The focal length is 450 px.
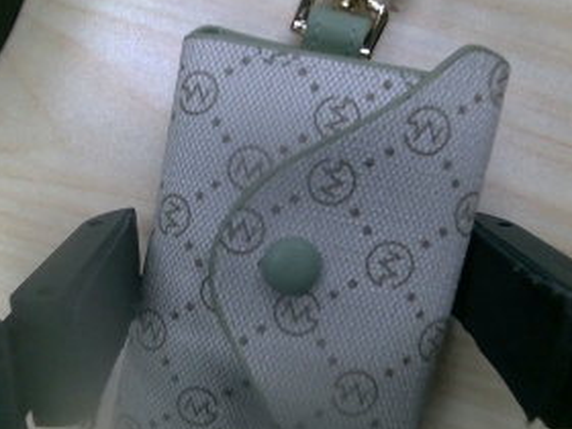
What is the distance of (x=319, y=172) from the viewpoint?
7.8 cm

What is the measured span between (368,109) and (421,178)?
0.015m

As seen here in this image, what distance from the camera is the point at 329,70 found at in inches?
3.20

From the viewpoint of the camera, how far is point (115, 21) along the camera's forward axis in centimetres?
10.2

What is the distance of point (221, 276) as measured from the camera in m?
0.079

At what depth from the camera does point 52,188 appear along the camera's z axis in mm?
106

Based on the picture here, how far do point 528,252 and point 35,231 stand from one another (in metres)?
0.107

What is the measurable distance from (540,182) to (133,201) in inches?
3.70

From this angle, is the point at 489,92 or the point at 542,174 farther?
the point at 542,174

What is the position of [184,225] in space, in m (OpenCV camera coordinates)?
(-0.020, 0.002, 0.085)

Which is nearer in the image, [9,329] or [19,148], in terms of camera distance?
[9,329]

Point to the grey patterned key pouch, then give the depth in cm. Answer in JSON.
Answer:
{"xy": [311, 270], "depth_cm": 7.8}

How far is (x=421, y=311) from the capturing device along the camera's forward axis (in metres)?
0.083

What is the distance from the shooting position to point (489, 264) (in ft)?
0.257

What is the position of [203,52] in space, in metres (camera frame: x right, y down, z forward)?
(-0.016, -0.031, 0.083)

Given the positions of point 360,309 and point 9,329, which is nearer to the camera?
point 9,329

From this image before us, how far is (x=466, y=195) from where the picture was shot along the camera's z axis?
82 mm

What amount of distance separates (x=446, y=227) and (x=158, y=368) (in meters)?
0.062
